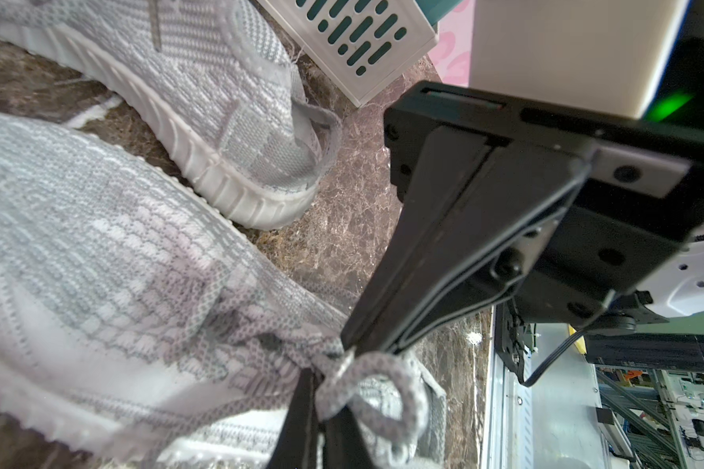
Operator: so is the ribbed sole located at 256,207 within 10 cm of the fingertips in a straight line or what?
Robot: Yes
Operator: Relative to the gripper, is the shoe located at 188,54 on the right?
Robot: No
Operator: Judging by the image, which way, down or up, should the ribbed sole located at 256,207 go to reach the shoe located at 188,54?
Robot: Up
